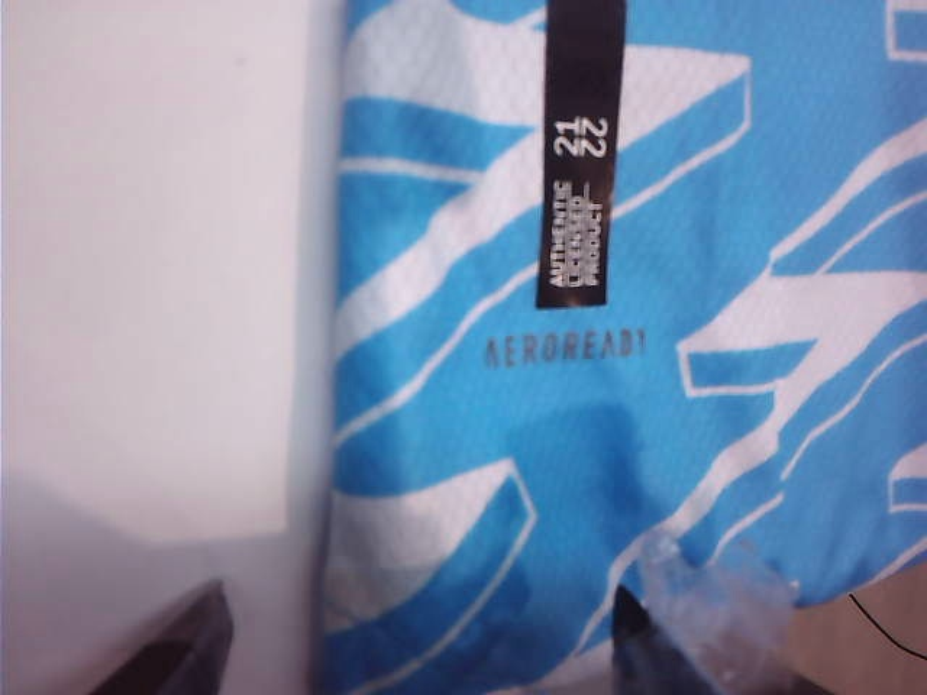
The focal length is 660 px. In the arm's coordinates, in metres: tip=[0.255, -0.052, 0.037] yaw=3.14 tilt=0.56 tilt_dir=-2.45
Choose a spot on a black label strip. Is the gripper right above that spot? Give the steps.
Black label strip: at (580, 152)
Where the gripper would land: (384, 572)
Offset right in the picture ≈ 0.036 m
Offset up in the picture ≈ 0.069 m
Picture right, in the arm's axes = (cos(yaw), sin(yaw)) = (cos(3.14), sin(3.14)) = (-1.000, 0.002)
Picture up, in the arm's axes = (-sin(yaw), cos(yaw)) = (-0.002, -1.000)
Move = offset right × picture right + offset up × picture up = 0.036 × (-1.000, 0.002) + 0.069 × (-0.002, -1.000) = (-0.036, -0.069) m
Target = tip + move = (0.255, -0.052) + (-0.036, -0.069) = (0.219, -0.121) m
Distance to move = √((-0.036)² + (-0.069)²) = 0.078 m
Lined up (within 0.02 m)? 0.078 ≥ 0.02, so no
